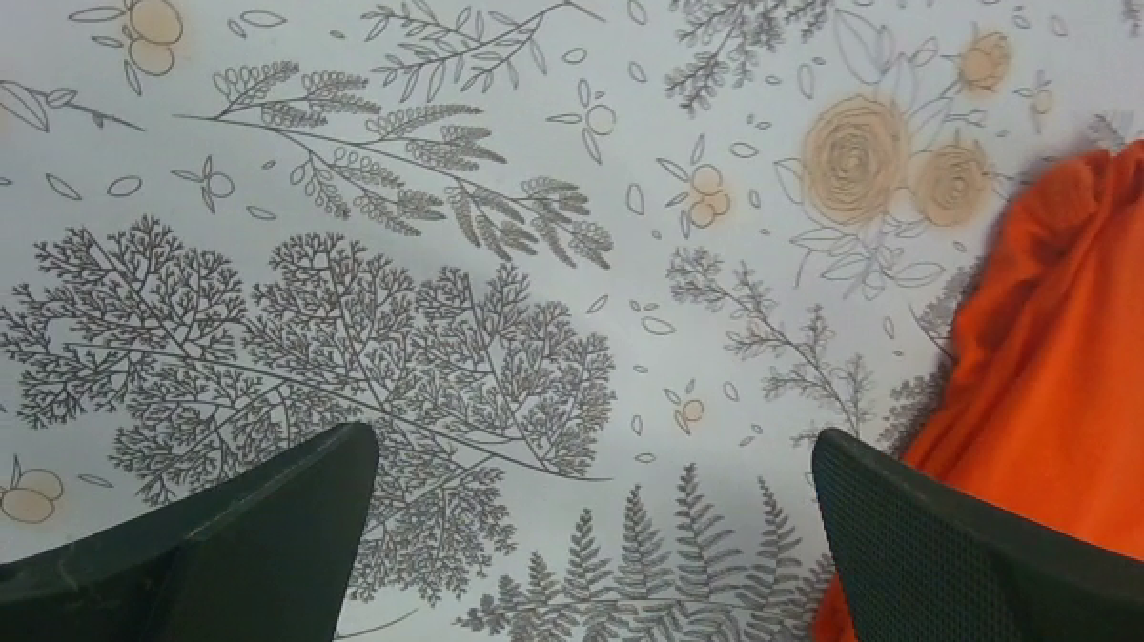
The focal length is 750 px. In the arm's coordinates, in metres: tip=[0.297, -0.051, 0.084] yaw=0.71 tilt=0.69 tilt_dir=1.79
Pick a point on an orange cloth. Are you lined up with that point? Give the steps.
Orange cloth: pixel (1078, 418)
Spot straight below the gripper: (502, 353)
Error right in the picture ≈ 0.195 m
Error up in the picture ≈ -0.034 m
Picture right, in the arm's axes = (cos(yaw), sin(yaw)) = (cos(0.71), sin(0.71)) = (0.758, 0.652)
Picture up, in the arm's axes = (-sin(yaw), cos(yaw)) = (-0.652, 0.758)
Move = error right * picture right + error up * picture up = 0.195 * (0.758, 0.652) + (-0.034) * (-0.652, 0.758) = (0.170, 0.101) m
New position = tip + move = (0.297, -0.051) + (0.170, 0.101) = (0.467, 0.050) m
Length of the move = sqrt(0.170^2 + 0.101^2) = 0.198 m
Lined up (within 0.02 m)? 0.198 >= 0.02, so no
